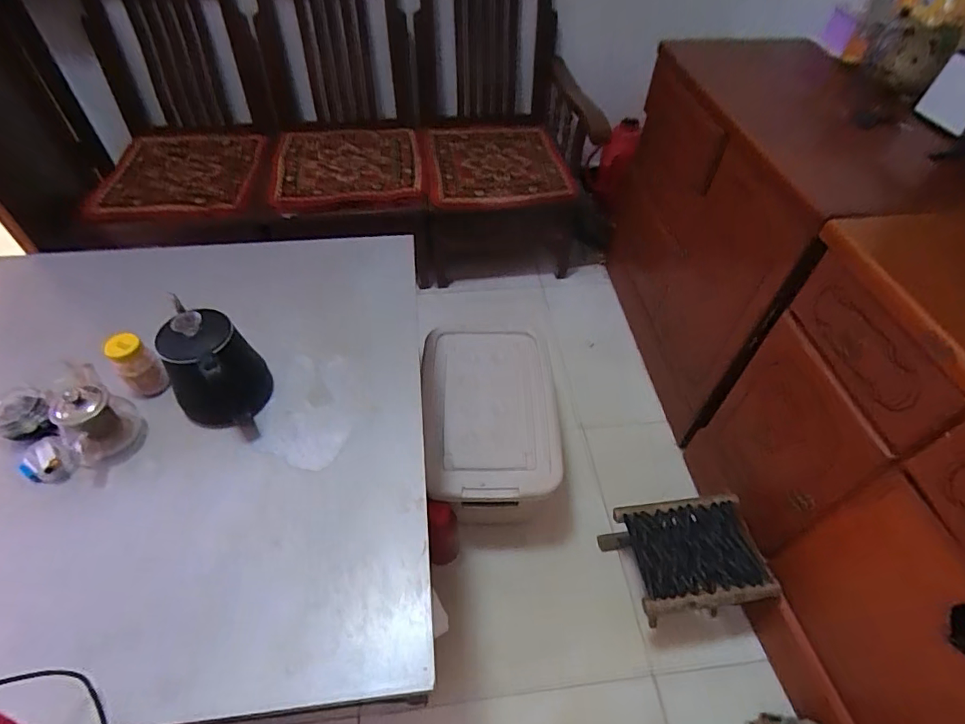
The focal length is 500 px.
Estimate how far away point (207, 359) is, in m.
0.700
